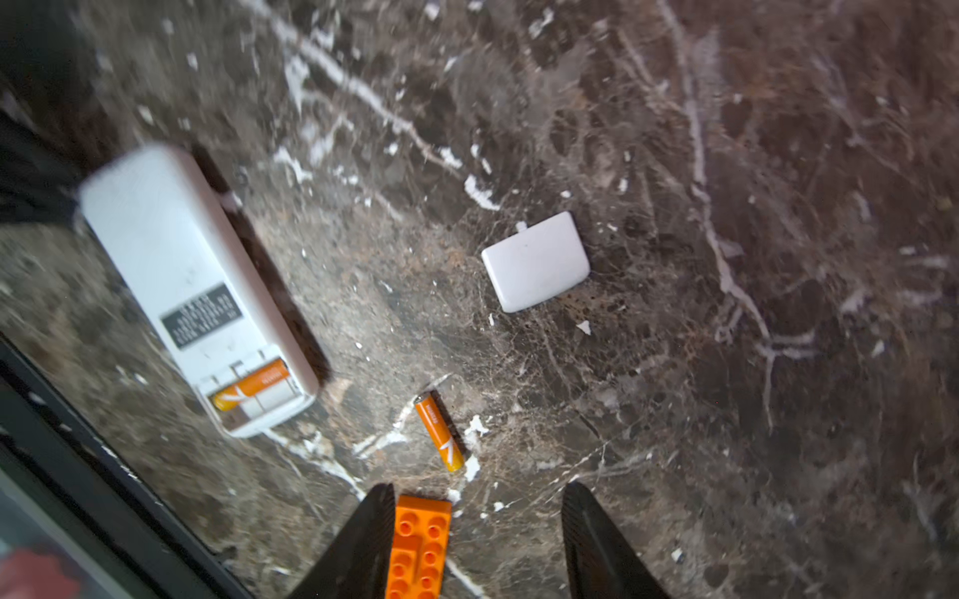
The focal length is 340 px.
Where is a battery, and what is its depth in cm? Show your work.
Position in the image: (427, 408)
Opposite edges: (422, 393), (455, 470)
Size in pixels = √((455 − 422)² + (470 − 393)²) = 84 px
Actual size ≈ 4.4 cm
Distance = focal length × actual size / size in pixels = 340 × 4.4 / 84 = 17.8 cm
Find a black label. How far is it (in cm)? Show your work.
Position in the image: (211, 310)
Opposite edges: (169, 333), (233, 299)
Size in pixels = √((233 − 169)² + (333 − 299)²) = 72 px
Actual size ≈ 3.6 cm
Distance = focal length × actual size / size in pixels = 340 × 3.6 / 72 = 17.0 cm
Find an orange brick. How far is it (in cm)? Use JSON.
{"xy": [417, 558], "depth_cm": 18.8}
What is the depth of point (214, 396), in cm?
17.1
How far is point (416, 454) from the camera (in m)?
0.19
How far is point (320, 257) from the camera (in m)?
0.17
